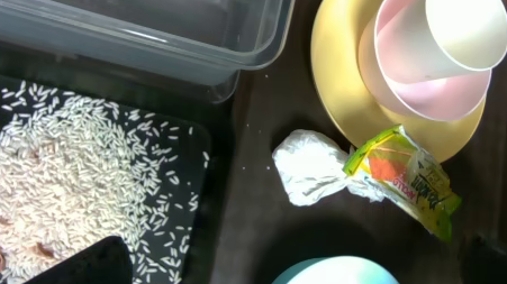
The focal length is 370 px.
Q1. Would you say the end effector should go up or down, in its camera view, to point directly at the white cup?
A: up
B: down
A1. A

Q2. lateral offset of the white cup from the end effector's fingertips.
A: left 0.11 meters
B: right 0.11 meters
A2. B

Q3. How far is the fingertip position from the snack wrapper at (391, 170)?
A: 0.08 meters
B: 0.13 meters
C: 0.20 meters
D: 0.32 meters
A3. C

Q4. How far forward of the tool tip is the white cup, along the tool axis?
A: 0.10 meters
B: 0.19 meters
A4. B

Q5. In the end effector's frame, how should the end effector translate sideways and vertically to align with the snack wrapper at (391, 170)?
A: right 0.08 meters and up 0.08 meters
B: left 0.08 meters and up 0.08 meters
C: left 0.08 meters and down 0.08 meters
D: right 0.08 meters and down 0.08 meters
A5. D

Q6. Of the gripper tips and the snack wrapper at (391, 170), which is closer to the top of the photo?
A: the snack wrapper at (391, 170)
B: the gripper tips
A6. A

